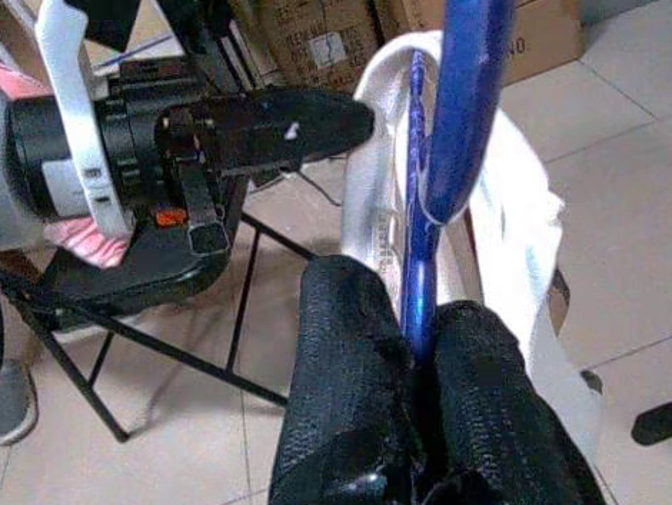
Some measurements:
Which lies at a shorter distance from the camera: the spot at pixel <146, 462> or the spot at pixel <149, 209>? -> The spot at pixel <149, 209>
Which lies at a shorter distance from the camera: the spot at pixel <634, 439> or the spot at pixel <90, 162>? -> The spot at pixel <90, 162>
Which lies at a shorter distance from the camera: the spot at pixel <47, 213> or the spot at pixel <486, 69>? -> The spot at pixel <486, 69>
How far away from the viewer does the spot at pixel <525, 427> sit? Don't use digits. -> Six centimetres
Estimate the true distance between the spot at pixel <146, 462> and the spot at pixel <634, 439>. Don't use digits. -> Eighty-eight centimetres
